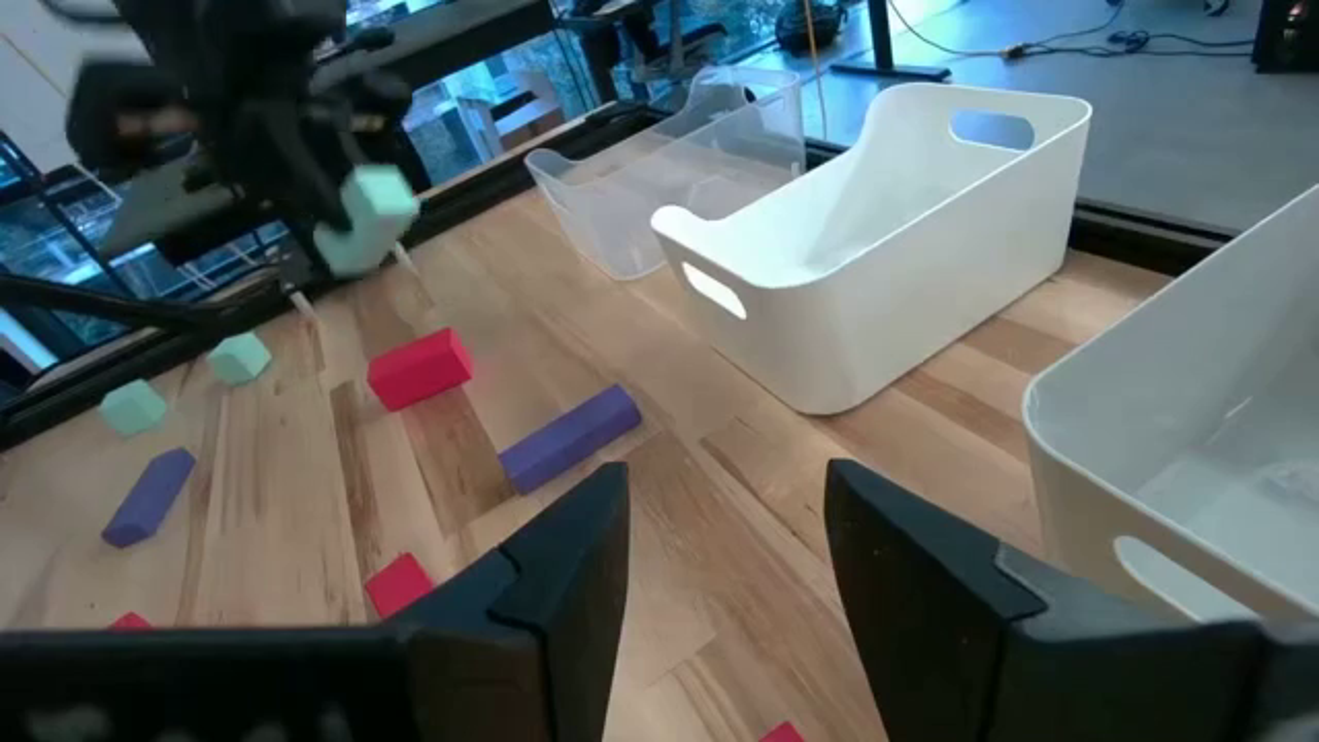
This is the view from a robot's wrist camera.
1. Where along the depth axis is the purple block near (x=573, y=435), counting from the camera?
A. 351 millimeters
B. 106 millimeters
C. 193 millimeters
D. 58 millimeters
A
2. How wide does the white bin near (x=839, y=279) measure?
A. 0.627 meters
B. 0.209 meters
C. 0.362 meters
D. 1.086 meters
B
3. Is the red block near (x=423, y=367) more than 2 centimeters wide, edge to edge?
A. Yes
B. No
A
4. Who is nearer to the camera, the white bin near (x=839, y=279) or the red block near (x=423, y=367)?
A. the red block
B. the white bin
B
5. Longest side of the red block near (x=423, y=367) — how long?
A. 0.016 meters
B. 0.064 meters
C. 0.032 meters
B
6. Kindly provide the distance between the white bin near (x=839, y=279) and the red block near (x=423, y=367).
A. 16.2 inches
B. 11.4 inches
B
